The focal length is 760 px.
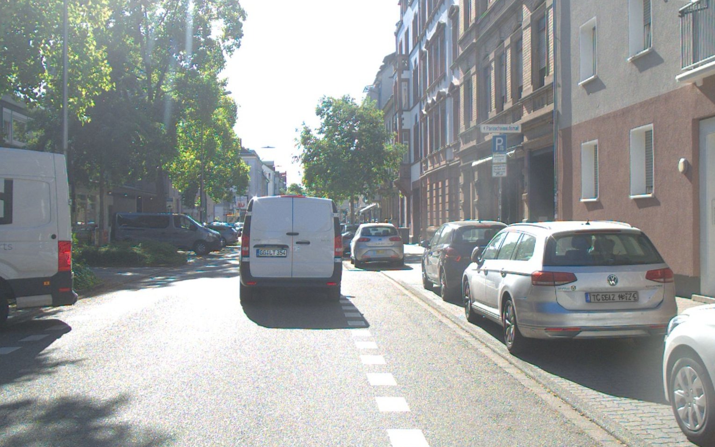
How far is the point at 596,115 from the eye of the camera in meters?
18.2

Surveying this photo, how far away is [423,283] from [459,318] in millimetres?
6391

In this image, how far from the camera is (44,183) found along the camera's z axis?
11021 millimetres

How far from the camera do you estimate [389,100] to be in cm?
6106

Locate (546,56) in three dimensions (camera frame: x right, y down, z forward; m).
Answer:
(5.50, -4.62, 21.90)

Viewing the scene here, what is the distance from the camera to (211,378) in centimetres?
719

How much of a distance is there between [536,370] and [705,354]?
284 centimetres

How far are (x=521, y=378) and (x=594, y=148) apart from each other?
495 inches

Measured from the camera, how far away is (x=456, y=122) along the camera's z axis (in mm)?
36391

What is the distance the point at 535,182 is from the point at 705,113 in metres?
10.6

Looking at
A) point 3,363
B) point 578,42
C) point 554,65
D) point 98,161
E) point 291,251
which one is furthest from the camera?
point 98,161

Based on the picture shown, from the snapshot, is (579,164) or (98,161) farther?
(98,161)

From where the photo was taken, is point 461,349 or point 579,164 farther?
point 579,164

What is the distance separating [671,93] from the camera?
1443cm

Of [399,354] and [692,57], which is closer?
[399,354]

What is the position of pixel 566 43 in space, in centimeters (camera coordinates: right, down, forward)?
(557, -457, 2011)

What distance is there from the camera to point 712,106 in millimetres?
12999

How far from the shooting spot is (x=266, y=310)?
40.9 ft

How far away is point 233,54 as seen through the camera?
43243mm

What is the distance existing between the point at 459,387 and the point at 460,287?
773cm

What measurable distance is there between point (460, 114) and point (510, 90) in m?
8.89

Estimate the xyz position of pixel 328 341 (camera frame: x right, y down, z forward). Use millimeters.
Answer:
(-361, 1397, 9412)

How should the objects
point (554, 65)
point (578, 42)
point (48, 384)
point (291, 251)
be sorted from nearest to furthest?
point (48, 384), point (291, 251), point (578, 42), point (554, 65)
